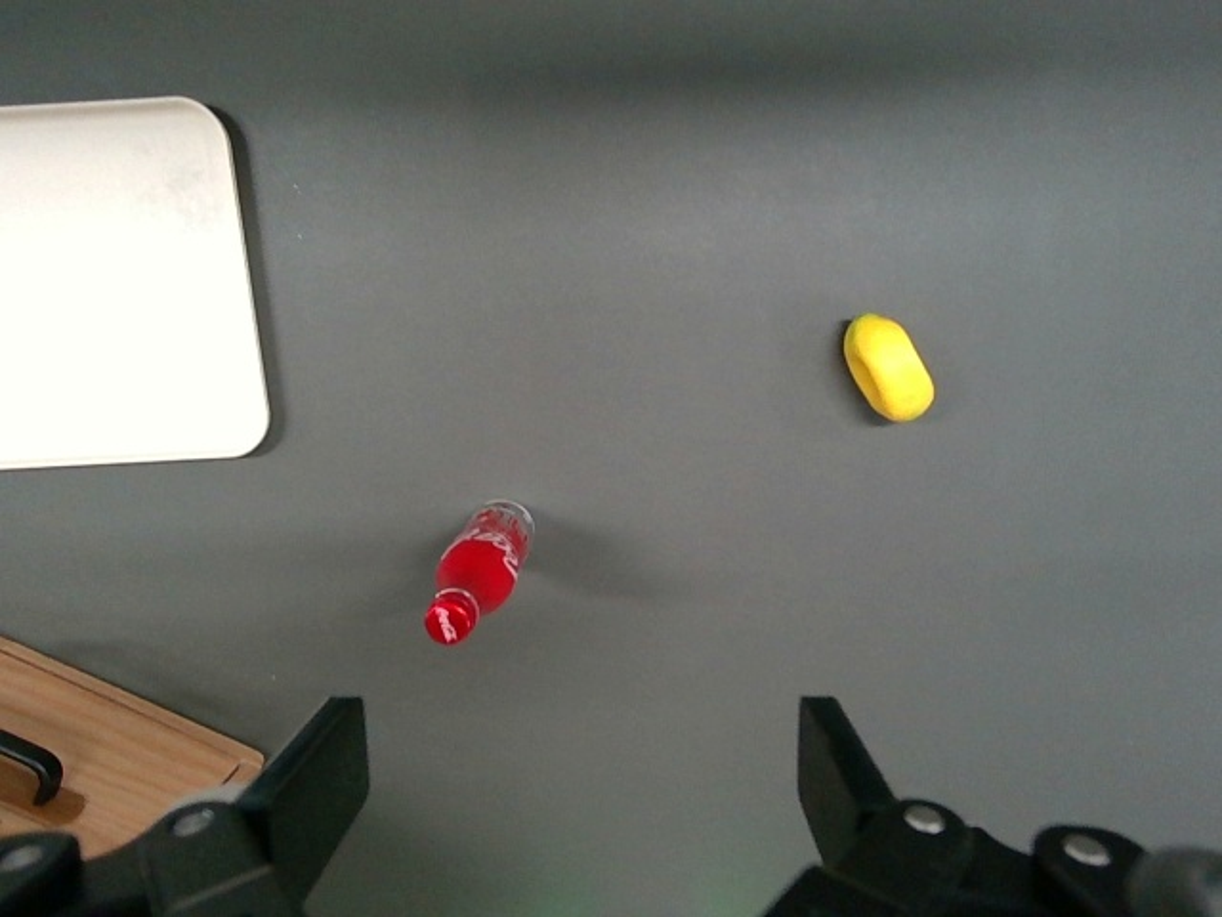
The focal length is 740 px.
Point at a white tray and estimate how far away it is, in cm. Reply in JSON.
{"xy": [128, 335], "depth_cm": 57.4}
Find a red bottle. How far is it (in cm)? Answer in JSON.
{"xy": [478, 572], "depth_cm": 46.8}
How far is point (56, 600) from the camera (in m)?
0.618
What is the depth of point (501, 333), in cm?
57.3
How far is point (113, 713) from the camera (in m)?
0.603
